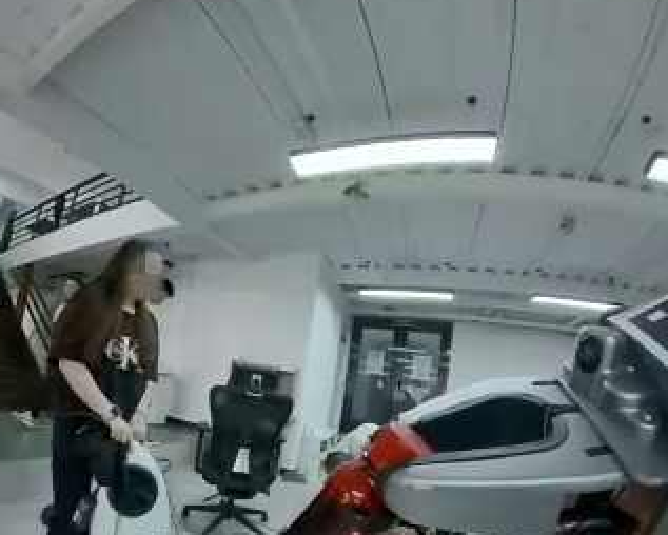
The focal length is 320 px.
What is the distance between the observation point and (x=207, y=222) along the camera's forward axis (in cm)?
331.3

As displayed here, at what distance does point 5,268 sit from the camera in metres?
4.301

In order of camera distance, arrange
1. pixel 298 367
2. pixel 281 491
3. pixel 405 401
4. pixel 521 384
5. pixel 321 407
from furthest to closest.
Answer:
pixel 405 401, pixel 321 407, pixel 298 367, pixel 281 491, pixel 521 384

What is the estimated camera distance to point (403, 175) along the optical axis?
9.267ft

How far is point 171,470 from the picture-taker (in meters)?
2.477

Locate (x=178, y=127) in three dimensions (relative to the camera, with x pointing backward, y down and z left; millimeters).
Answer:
(-2303, -1149, 1112)

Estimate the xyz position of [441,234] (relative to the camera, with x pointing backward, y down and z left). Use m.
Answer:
(-3.792, -0.389, -1.201)

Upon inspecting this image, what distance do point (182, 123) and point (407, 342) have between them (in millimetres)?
5199

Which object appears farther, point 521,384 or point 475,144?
point 475,144

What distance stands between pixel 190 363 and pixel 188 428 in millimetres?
933

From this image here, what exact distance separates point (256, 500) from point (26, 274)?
18.481 feet

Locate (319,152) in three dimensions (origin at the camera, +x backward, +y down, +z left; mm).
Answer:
(-2045, -708, 71)

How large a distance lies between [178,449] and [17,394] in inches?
100.46

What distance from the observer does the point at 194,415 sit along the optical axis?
364.1 cm

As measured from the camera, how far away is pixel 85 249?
12.257ft

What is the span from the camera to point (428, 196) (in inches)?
111.13

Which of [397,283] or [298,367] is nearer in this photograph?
[298,367]

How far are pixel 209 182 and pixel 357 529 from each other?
3.223m

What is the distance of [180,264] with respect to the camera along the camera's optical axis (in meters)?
4.523

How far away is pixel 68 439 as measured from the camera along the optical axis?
699 mm

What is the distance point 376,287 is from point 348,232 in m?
1.152

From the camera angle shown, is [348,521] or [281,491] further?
[281,491]

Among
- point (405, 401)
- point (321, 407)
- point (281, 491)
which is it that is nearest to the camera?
point (281, 491)
